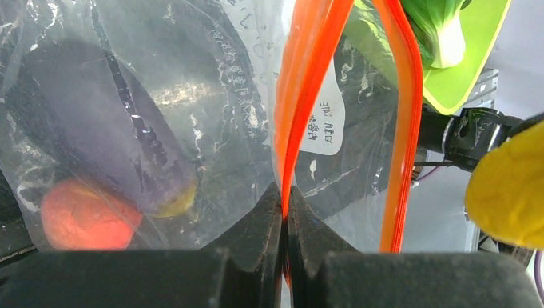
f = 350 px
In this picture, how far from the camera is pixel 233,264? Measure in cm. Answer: 4.1 centimetres
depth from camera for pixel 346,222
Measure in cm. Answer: 51.5 centimetres
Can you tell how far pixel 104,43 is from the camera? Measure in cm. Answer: 26.9 centimetres
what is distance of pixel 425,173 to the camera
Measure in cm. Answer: 61.8 centimetres
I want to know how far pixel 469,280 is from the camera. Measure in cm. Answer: 3.1 centimetres
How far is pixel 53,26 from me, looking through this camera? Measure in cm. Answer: 24.5 centimetres
